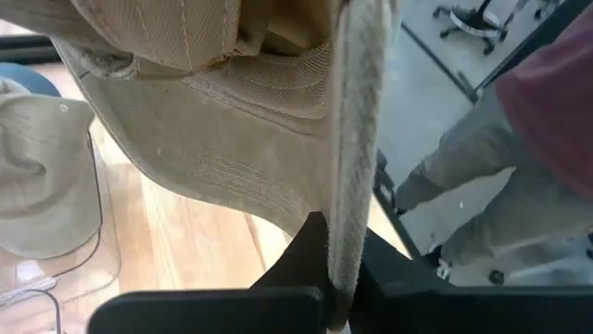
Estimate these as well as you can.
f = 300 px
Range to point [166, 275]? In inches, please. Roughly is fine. 16
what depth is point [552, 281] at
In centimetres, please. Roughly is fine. 138
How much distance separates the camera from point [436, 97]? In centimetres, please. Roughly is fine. 213
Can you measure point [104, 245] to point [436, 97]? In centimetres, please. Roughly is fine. 221
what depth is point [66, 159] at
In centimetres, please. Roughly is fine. 33
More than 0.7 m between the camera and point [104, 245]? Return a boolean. false
